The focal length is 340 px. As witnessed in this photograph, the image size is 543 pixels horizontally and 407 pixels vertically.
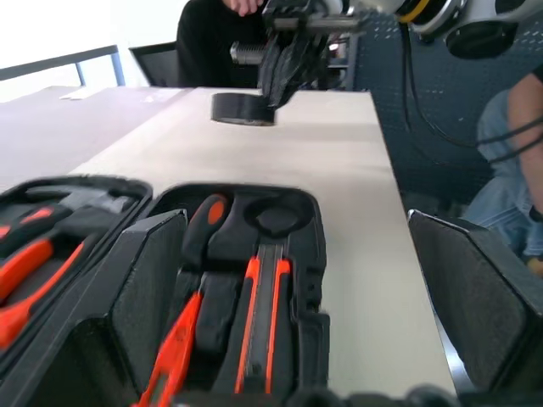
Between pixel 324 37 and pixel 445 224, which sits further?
pixel 324 37

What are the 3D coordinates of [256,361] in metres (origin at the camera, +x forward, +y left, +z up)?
(0.170, 0.008, -0.079)

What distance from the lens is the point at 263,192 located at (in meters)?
0.31

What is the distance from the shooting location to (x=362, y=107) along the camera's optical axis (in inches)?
24.29

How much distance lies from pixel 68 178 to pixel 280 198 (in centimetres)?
21.0

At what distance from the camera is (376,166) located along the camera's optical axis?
40.3 cm

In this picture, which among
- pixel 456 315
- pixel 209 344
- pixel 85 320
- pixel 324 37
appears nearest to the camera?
pixel 85 320

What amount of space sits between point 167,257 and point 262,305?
0.12 meters

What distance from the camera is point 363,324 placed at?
0.692ft

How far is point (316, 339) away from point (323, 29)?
236 millimetres

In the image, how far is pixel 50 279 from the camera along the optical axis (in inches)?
8.38

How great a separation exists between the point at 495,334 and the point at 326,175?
326 millimetres

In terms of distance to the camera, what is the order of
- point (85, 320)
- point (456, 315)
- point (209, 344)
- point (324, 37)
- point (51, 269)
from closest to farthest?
point (85, 320), point (456, 315), point (209, 344), point (51, 269), point (324, 37)

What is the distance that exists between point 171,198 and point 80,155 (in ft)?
0.80

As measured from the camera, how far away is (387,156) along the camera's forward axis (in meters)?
0.43

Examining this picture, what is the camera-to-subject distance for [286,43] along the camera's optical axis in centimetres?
28.1

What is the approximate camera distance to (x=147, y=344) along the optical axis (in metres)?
0.07

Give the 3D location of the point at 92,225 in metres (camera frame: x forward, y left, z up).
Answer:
(0.269, 0.145, -0.016)

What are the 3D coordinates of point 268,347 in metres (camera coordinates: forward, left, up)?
(0.176, 0.002, -0.074)

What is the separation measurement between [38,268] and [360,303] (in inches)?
8.85

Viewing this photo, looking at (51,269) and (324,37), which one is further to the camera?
(324,37)

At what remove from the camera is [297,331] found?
180 mm

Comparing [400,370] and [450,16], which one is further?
[450,16]
